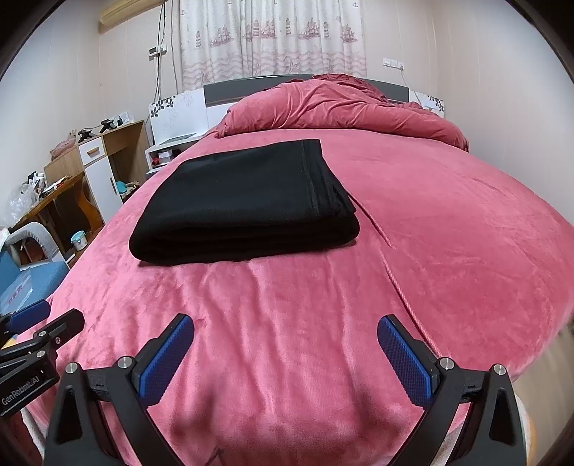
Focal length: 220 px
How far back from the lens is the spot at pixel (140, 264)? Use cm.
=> 26.6
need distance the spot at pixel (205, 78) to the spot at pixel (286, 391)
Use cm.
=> 210.7
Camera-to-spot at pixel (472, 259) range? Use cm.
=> 23.2
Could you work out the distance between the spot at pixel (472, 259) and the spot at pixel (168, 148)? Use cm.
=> 201.8
